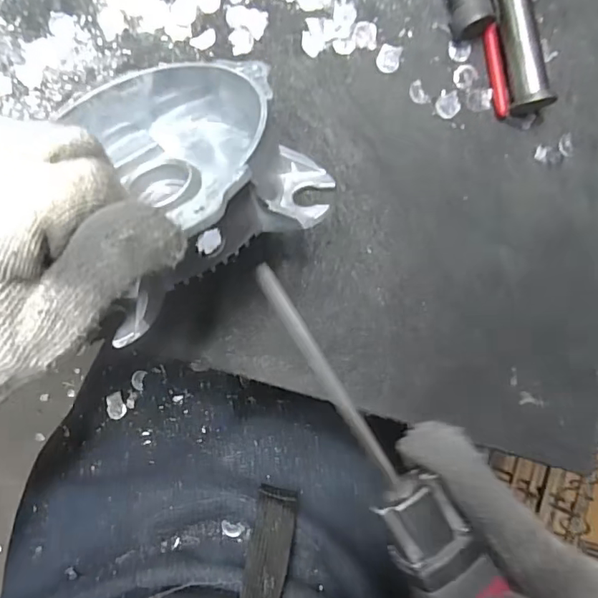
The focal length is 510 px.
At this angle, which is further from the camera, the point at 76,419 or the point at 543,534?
the point at 76,419

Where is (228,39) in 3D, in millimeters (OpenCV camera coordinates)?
(-47, -161, 322)

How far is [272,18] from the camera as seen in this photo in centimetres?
32.7

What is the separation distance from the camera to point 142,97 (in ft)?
0.914

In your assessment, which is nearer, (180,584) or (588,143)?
(180,584)

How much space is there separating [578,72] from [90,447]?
1.384 ft

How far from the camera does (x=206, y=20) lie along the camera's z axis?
0.321m

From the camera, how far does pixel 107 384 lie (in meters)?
0.372

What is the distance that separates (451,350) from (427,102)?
0.159 metres

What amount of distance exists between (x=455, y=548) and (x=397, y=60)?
0.938ft

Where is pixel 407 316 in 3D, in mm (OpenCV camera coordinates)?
(66, 12, 328)

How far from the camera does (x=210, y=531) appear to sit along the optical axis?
335 mm

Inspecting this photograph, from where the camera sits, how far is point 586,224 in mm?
350

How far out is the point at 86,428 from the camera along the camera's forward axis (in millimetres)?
365

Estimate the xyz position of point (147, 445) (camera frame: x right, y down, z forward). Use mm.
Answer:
(-112, 108, 357)

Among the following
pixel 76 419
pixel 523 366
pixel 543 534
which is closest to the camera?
pixel 543 534

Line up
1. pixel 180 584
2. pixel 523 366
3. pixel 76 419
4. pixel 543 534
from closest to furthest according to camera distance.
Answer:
pixel 543 534, pixel 180 584, pixel 523 366, pixel 76 419

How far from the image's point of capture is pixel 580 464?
1.087 feet

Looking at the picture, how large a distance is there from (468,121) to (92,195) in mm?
255

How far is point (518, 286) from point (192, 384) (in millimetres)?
233

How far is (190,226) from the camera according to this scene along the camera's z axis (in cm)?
18.7

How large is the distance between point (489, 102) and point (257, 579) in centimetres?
32.5

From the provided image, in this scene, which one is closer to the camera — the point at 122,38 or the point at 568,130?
the point at 122,38
